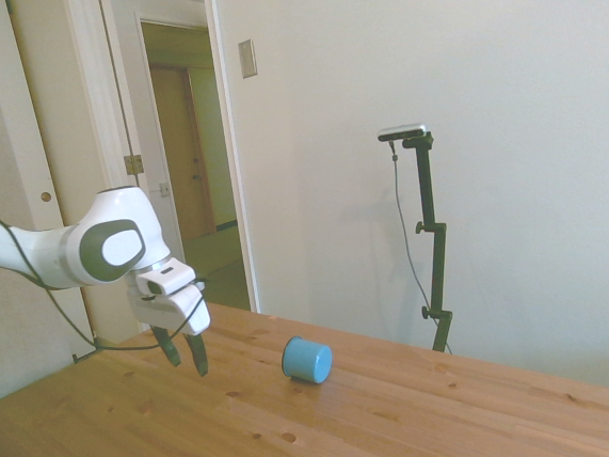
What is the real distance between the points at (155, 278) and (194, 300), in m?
0.07
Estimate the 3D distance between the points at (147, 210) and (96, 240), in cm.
11.5
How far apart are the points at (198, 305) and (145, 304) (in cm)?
13.9
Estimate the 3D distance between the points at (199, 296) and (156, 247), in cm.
10.8
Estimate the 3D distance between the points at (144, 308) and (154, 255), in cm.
13.1
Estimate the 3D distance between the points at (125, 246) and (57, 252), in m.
0.10
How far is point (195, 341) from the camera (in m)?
0.73
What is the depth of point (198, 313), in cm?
68.2
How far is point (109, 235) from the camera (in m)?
0.60
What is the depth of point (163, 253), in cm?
70.3
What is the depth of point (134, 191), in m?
0.67
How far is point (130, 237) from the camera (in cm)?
63.1
